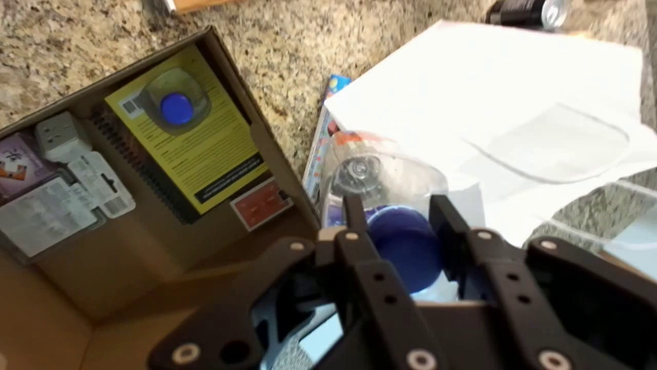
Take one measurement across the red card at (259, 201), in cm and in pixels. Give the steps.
Physical size ≈ 6.4 cm
Edge pixels: (252, 189), (271, 219)
Size in the image = √((271 - 252)² + (219 - 189)²) = 36 px
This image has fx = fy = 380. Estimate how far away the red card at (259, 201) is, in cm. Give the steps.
Distance = focal length × physical size / size in the image = 380 × 6.4 / 36 = 67.6 cm
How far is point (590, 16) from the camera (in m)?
0.790
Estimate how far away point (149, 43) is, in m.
0.530
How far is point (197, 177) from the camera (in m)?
0.570
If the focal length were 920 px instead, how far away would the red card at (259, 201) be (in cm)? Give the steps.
Distance = focal length × physical size / size in the image = 920 × 6.4 / 36 = 163.6 cm
